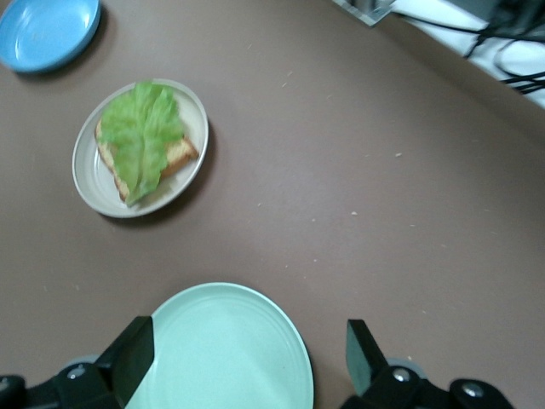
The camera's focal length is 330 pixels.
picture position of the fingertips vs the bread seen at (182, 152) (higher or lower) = Lower
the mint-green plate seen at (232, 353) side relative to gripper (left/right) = Left
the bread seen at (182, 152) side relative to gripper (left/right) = Left
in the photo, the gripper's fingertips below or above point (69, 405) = Above
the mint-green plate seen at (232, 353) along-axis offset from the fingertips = 17.3 centimeters
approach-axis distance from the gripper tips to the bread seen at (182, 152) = 27.2 centimeters
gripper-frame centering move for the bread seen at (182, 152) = Left 10.4 centimeters / up 9.7 centimeters
